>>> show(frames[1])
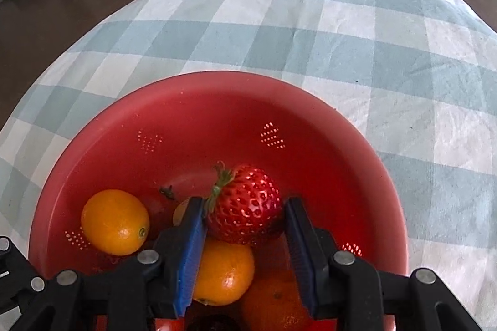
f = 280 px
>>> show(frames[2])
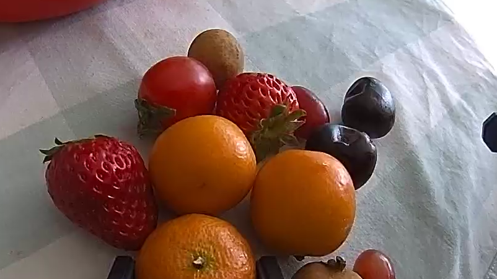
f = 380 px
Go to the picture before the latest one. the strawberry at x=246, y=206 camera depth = 10.3 centimetres
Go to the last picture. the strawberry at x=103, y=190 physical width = 3.4 centimetres
